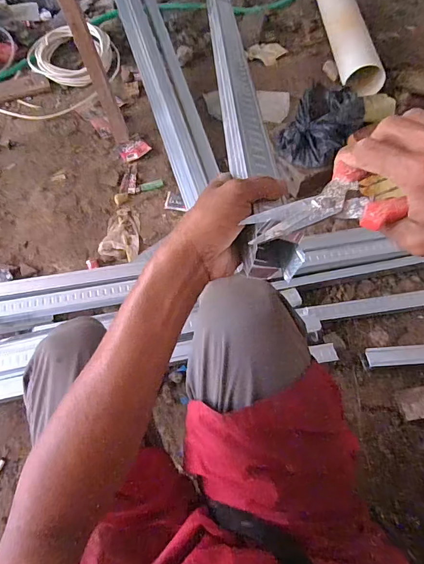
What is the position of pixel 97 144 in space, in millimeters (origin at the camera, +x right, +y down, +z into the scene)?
(-366, -441, 1166)

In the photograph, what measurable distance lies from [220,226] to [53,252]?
0.780 m

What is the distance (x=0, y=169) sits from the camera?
3.564 ft

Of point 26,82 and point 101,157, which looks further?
point 26,82

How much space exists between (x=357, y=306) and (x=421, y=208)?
609 millimetres

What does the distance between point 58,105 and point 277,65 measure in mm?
782

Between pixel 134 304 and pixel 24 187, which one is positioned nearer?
pixel 134 304

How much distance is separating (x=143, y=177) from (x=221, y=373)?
818mm

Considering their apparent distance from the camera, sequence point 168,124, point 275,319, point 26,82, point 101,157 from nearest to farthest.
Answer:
point 275,319 → point 168,124 → point 101,157 → point 26,82

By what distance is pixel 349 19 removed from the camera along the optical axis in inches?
50.04

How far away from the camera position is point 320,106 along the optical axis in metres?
0.976

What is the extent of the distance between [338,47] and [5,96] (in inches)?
44.81

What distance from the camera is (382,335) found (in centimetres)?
81.9

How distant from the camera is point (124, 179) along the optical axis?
1.074m

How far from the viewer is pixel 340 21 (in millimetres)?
1292

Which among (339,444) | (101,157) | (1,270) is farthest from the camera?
(101,157)

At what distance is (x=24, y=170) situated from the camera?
42.85 inches

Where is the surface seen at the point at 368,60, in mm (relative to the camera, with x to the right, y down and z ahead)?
(466, -666, 1135)

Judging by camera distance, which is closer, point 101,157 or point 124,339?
point 124,339

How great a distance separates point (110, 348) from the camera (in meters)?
0.282

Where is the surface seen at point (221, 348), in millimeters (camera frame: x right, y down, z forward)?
(9, 68, 395)

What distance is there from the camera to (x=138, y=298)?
0.927 feet

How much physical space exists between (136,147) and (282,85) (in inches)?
23.19
